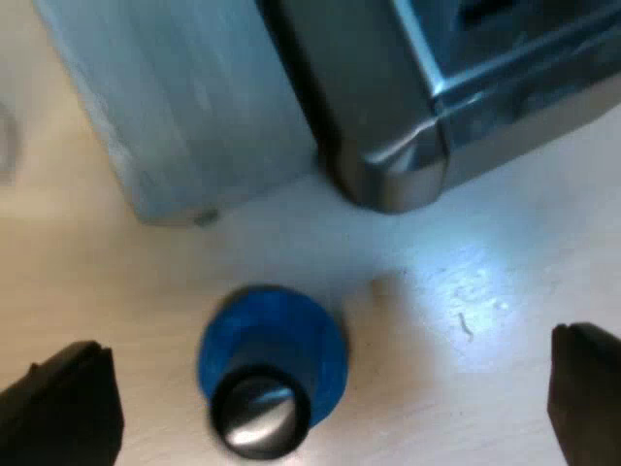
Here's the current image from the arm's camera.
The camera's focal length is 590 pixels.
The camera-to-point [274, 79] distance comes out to 15.6 centimetres.
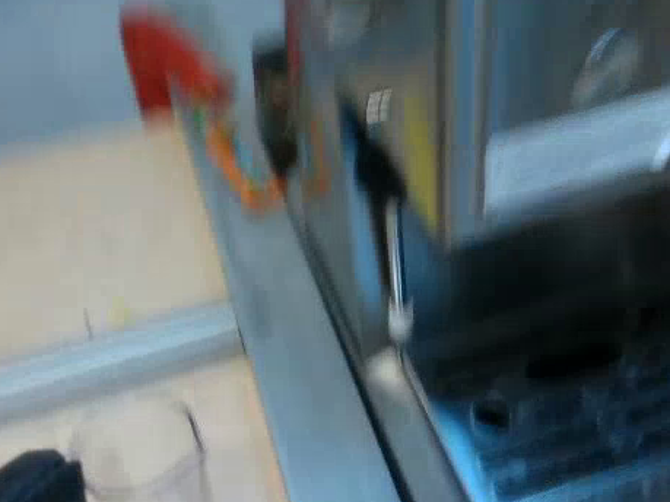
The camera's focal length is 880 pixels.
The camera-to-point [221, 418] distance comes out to 53.5 centimetres.
